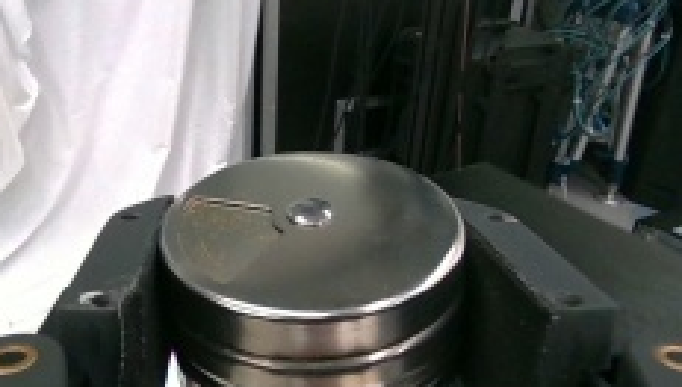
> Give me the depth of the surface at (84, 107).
about 166 cm
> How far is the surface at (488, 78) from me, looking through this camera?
about 191 cm
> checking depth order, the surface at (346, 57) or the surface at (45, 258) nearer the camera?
the surface at (45, 258)
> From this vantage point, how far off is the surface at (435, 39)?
about 131 cm
